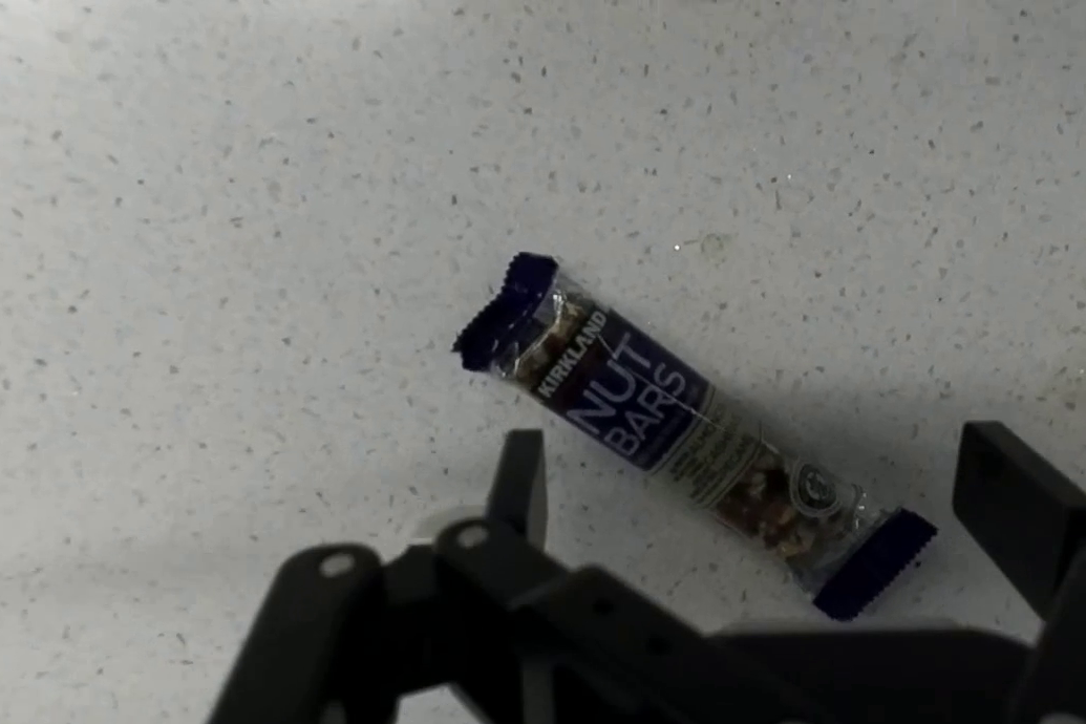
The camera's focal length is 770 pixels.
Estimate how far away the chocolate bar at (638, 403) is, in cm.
25.1
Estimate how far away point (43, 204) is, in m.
0.225
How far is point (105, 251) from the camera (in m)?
0.229
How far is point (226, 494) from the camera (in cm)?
24.8
